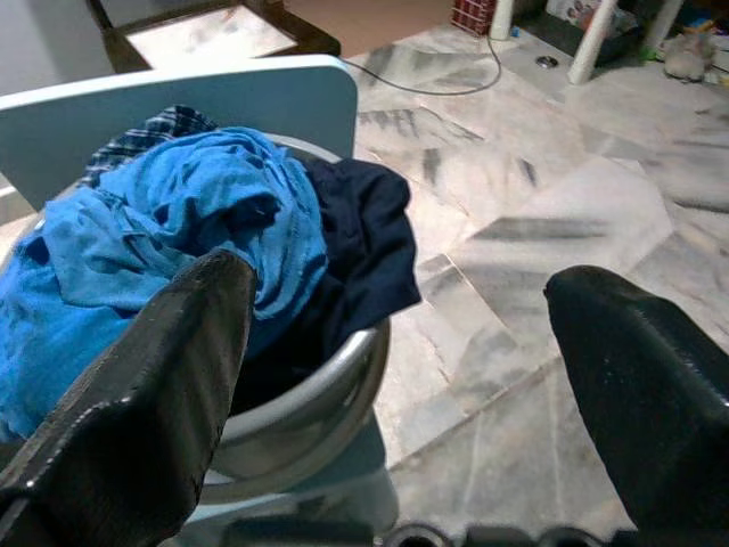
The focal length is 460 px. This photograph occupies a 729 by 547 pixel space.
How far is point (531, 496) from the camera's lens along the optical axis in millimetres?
798

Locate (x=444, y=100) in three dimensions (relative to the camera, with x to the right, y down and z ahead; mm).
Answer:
(270, -573, 1573)

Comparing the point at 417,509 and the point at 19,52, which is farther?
the point at 19,52

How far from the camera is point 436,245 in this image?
3.828ft

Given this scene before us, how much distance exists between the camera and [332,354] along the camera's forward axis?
1.151ft

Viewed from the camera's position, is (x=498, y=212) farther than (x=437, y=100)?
No

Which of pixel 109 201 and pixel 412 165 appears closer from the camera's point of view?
pixel 109 201

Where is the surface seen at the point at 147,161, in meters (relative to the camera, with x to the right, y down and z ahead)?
(-0.178, -0.087, 0.372)

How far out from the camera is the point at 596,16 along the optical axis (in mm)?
1488

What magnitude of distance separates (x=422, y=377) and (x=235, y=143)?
67.0 cm

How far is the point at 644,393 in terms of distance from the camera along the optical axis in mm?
69

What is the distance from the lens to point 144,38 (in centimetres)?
97.2

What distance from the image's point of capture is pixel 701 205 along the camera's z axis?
4.129ft

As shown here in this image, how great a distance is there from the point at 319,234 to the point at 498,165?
3.639ft

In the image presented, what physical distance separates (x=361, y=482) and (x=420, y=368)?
0.419 m

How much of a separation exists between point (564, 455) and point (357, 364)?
696mm

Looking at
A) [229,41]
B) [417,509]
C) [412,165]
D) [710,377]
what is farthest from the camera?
[412,165]

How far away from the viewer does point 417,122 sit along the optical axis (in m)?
1.498

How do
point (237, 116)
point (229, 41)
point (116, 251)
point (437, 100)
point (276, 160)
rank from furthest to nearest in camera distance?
1. point (437, 100)
2. point (229, 41)
3. point (237, 116)
4. point (276, 160)
5. point (116, 251)

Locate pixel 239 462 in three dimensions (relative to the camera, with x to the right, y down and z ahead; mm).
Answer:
(-91, 140, 330)

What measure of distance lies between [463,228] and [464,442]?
21.92 inches

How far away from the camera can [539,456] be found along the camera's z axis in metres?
0.841

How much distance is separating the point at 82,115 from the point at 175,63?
1.728ft
